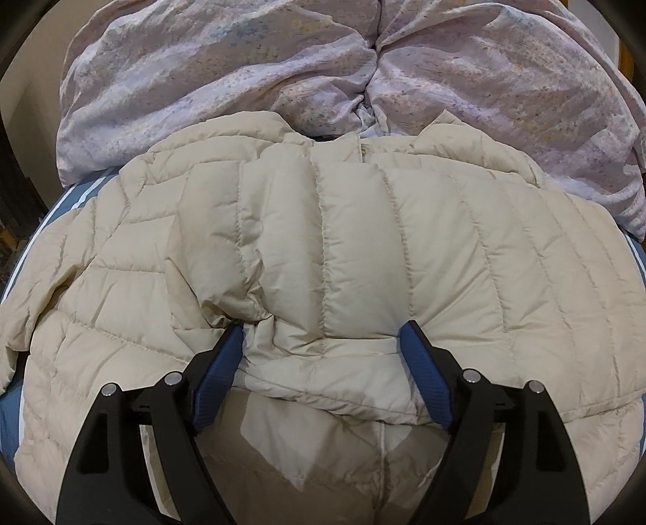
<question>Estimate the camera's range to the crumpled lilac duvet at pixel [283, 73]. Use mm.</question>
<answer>~199 mm.</answer>
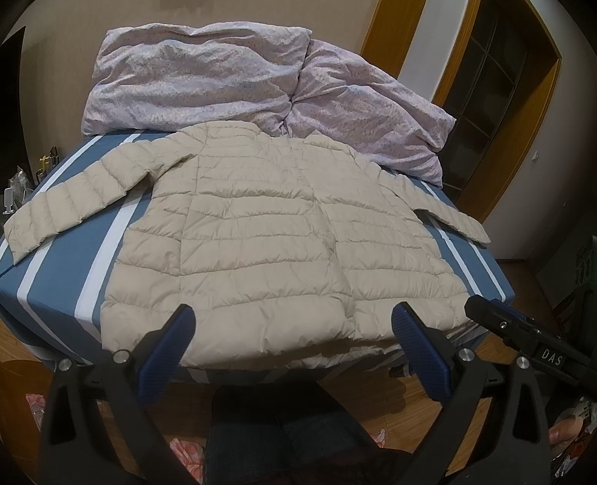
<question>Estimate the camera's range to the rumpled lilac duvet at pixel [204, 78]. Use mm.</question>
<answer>~477 mm.</answer>
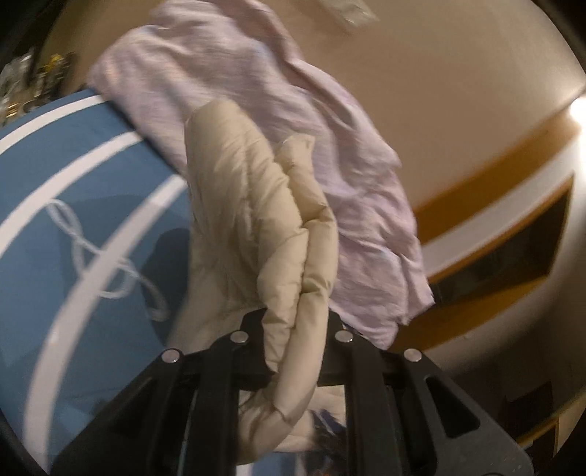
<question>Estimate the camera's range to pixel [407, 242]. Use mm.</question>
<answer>~537 mm.</answer>
